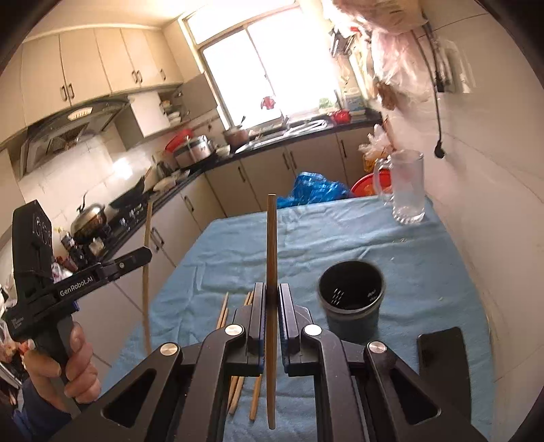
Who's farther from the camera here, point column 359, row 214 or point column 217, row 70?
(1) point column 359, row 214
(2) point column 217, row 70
2
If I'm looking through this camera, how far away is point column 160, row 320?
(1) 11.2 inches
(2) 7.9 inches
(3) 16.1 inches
3
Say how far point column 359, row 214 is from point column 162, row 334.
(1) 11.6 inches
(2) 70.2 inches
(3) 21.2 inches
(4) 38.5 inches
3
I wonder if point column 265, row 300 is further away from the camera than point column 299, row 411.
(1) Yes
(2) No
2
